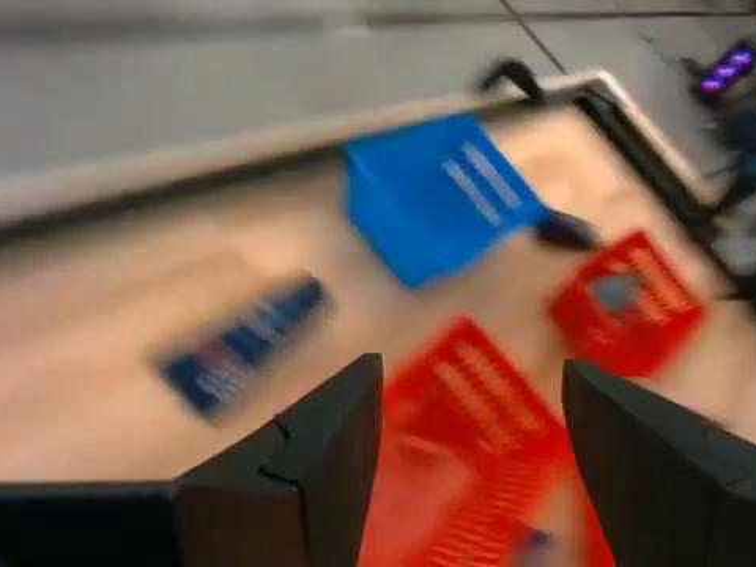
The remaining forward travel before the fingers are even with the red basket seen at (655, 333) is 13.7 in.
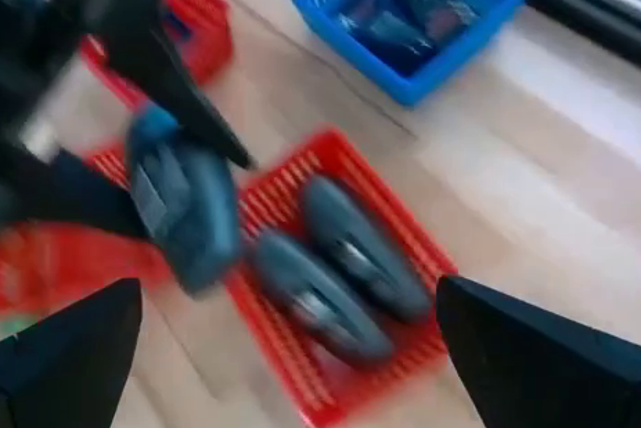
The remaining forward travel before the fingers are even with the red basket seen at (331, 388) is 5.5 in.
